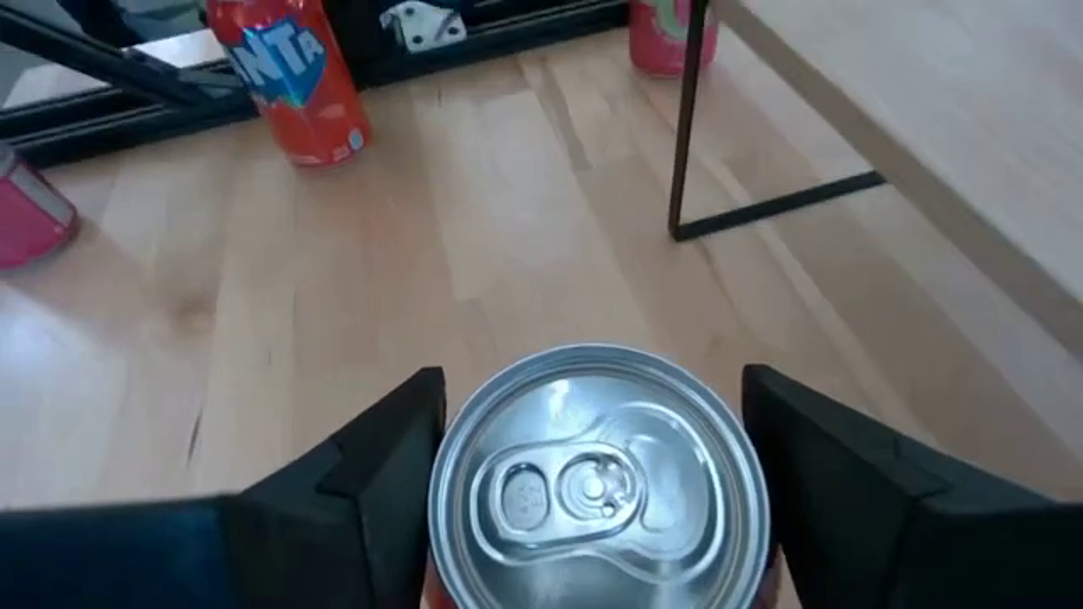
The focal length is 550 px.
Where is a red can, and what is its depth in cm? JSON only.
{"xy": [273, 32], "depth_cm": 32.0}
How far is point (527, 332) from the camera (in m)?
0.297
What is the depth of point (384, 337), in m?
0.304
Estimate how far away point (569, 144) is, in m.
0.391
